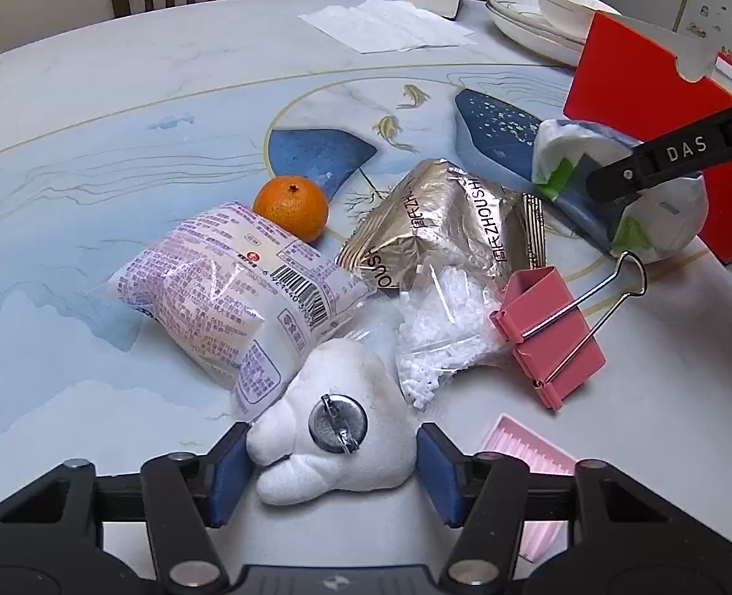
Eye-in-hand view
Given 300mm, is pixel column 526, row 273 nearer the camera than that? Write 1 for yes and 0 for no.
1
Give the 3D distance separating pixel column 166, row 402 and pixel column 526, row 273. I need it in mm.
158mm.
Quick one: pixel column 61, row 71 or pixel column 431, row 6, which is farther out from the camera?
Pixel column 431, row 6.
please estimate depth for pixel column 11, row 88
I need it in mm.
355mm.
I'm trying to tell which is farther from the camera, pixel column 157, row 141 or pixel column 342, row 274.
Pixel column 157, row 141.
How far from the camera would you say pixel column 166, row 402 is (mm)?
173mm.
